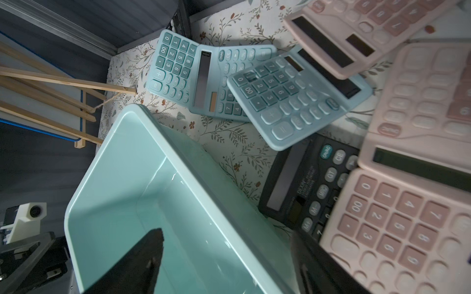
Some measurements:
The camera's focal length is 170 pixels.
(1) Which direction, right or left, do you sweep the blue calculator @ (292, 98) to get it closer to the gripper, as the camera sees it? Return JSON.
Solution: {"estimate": "left"}
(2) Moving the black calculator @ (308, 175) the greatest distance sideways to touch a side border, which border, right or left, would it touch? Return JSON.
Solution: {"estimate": "left"}
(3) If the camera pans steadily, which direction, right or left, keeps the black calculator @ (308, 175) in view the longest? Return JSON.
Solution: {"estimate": "right"}
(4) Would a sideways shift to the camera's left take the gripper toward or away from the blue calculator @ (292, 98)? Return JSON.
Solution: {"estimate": "away from"}
